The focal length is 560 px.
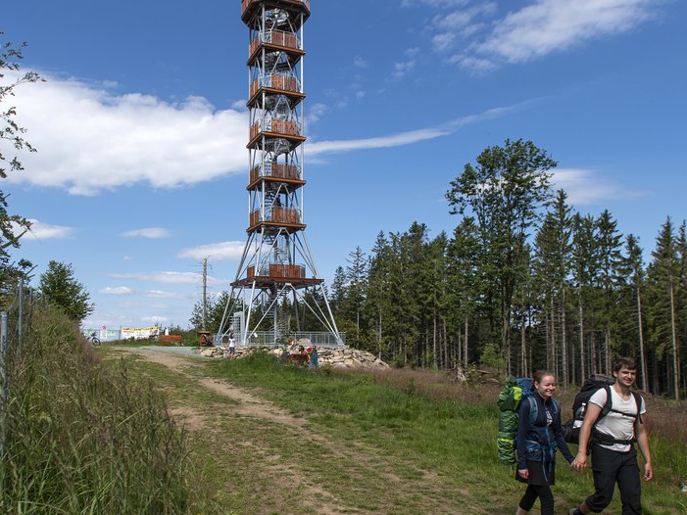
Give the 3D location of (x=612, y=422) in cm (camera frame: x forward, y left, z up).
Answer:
(543, -251, -156)

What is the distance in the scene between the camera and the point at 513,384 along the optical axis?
229 inches

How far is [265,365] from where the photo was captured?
22235 millimetres

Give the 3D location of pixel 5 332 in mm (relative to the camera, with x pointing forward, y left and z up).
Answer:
(3481, 2190, -486)

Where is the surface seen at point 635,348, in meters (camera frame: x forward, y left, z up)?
(65.72, -32.90, -10.30)

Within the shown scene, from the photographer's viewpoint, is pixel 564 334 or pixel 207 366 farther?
pixel 564 334

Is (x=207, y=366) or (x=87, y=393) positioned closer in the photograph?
(x=87, y=393)

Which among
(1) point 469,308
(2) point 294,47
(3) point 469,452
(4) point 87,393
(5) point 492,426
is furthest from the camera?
(2) point 294,47

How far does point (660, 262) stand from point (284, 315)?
48.8 meters

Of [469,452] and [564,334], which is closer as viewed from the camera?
[469,452]

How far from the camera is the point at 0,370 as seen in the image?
133 inches

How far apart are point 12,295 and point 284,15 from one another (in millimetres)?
33156

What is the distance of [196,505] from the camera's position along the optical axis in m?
3.34

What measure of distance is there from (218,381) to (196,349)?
1990 centimetres

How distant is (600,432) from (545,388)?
61 centimetres

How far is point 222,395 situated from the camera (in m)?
14.7

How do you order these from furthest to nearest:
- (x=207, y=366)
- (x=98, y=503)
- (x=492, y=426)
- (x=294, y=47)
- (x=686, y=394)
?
(x=686, y=394) > (x=294, y=47) > (x=207, y=366) > (x=492, y=426) > (x=98, y=503)

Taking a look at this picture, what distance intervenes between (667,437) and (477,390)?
648cm

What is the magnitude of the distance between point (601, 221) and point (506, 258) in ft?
152

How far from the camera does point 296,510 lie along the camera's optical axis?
19.1 ft

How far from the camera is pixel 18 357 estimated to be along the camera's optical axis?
4.01 meters

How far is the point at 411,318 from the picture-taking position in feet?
200

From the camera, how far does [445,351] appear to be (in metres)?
60.5
